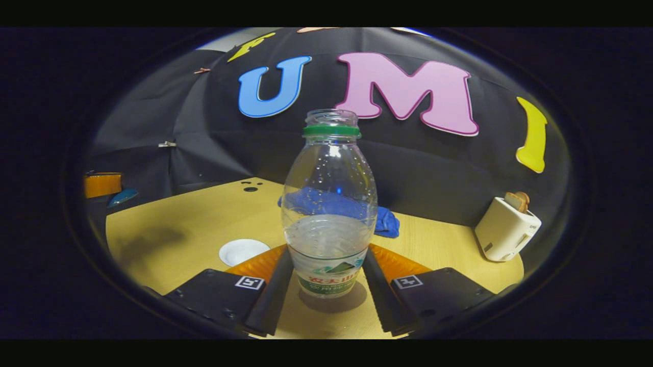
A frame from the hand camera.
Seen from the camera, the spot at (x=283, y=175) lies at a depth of 638 mm.
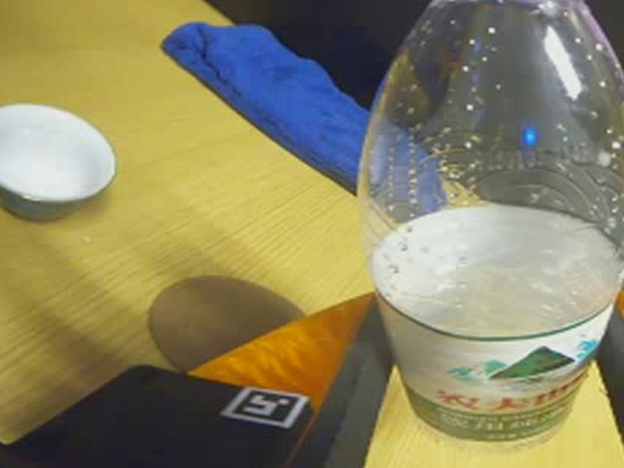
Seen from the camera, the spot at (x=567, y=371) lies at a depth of 112 mm.
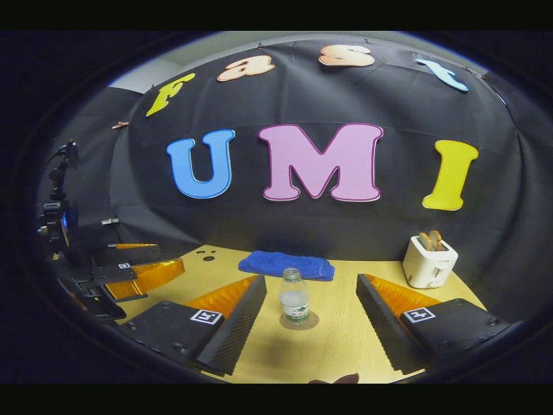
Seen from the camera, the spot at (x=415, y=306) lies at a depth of 72 mm.
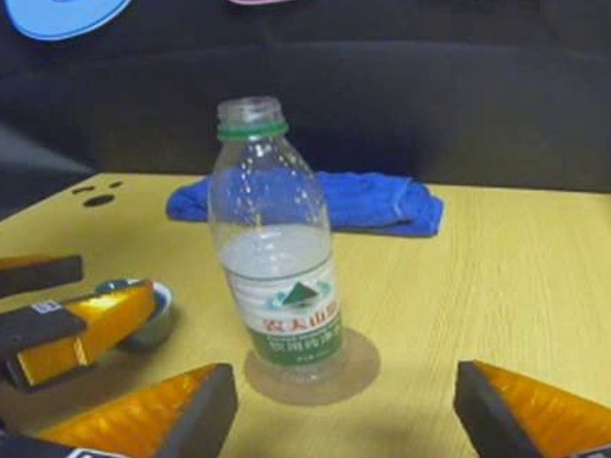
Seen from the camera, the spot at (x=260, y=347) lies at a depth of 265 mm.
